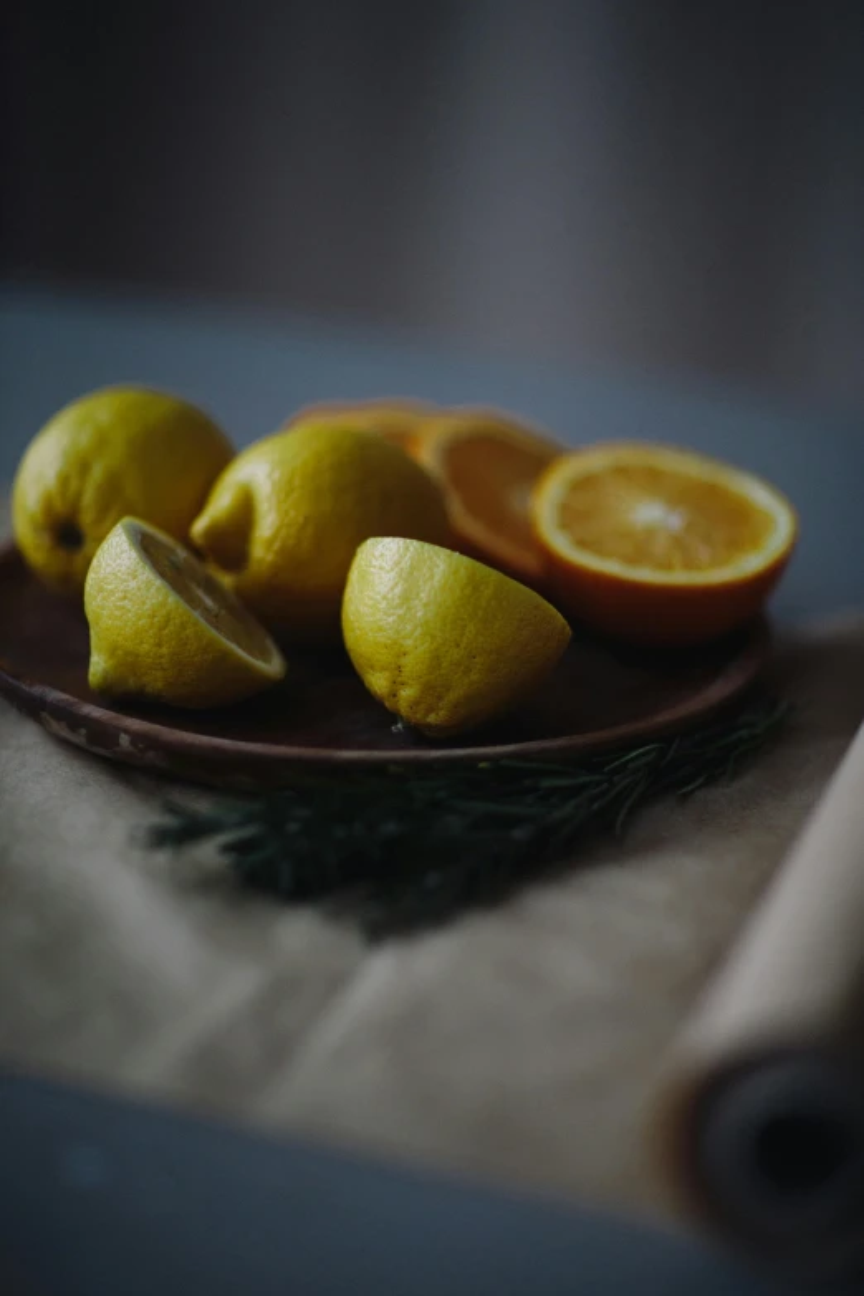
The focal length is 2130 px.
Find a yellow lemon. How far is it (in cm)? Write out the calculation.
Position in the image: (312, 522)
Opposite edges: (219, 575), (411, 462)
Apparent size = √((411 − 219)² + (575 − 462)²) = 223 px
Real size ≈ 6.3 cm
Depth = focal length × real size / apparent size = 2130 × 6.3 / 223 = 60.2 cm
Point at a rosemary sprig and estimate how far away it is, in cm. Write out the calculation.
Position in the image: (451, 821)
Opposite edges: (158, 846), (778, 727)
Apparent size = √((778 − 158)² + (846 − 727)²) = 631 px
Real size ≈ 15.6 cm
Depth = focal length × real size / apparent size = 2130 × 15.6 / 631 = 52.7 cm
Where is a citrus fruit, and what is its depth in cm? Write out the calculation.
Position in the image: (659, 540)
Opposite edges: (533, 517), (785, 563)
Apparent size = √((785 − 533)² + (563 − 517)²) = 256 px
Real size ≈ 7.7 cm
Depth = focal length × real size / apparent size = 2130 × 7.7 / 256 = 64.1 cm
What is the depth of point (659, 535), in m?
0.649
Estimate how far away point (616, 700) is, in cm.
60.2
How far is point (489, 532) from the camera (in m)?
0.667
